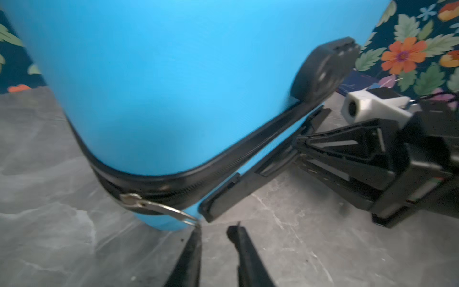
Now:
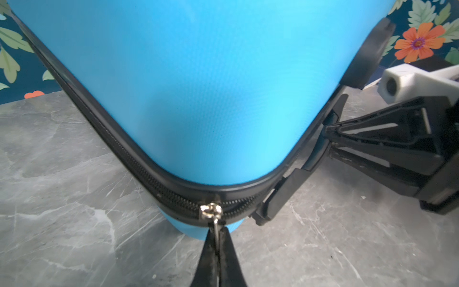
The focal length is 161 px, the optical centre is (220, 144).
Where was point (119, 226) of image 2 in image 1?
[101, 227]
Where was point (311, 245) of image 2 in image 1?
[289, 249]
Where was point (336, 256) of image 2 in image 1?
[311, 260]
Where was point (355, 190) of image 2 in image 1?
[333, 196]
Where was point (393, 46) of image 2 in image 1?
[380, 58]
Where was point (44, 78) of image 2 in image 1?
[30, 72]
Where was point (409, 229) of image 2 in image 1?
[380, 235]
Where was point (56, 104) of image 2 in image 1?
[42, 100]
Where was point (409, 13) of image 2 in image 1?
[395, 27]
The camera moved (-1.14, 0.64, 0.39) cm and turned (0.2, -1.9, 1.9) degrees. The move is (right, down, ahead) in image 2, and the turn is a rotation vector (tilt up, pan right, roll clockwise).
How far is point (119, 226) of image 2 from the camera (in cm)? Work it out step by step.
Match in image 1: (101, 227)
Lens distortion: small, but non-square pixels can throw off triangulation
Depth by eye: about 17.3 cm
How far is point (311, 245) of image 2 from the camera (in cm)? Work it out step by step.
Match in image 1: (289, 249)
Lens distortion: small, but non-square pixels can throw off triangulation
Depth by eye: about 17.0 cm
